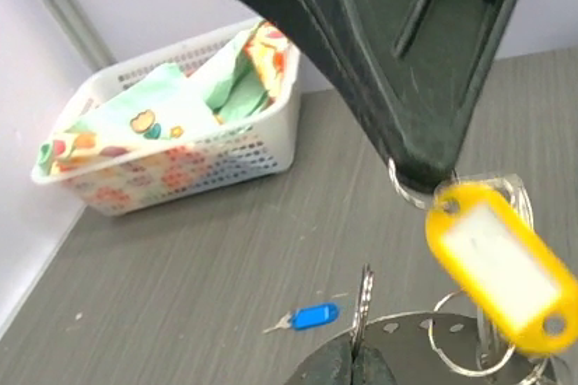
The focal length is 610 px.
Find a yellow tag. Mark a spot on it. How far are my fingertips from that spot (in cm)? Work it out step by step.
Where the fingertips would meet: pixel (349, 356), depth ≈ 14.9 cm
Yellow tag: pixel (493, 255), depth ≈ 14.5 cm
Ahead = object depth - fingertip depth = 14.5 - 14.9 = -0.4 cm
Right of the fingertips ≈ 3.4 cm
Down from the fingertips ≈ -2.5 cm
Total distance = √(ahead² + right² + down²) = √((-0.4)² + 3.4² + (-2.5)²) = 4.2 cm
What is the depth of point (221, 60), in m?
0.74
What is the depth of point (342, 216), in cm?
67.5
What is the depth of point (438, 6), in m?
0.17
